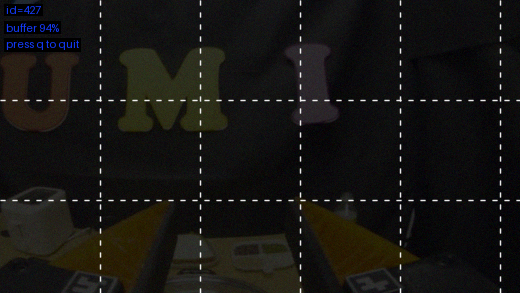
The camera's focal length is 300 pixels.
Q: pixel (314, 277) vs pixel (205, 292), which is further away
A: pixel (205, 292)
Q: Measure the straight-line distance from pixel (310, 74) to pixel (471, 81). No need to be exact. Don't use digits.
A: fifty-six centimetres
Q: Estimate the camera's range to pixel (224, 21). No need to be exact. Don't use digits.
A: ninety-four centimetres
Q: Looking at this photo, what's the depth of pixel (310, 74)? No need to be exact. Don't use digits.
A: ninety-eight centimetres
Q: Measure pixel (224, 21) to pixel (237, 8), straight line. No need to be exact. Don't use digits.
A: seven centimetres
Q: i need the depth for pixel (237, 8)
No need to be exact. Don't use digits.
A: ninety-four centimetres
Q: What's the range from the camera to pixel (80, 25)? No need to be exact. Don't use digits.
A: eighty centimetres
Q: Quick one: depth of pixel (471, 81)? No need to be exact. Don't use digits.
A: seventy-four centimetres
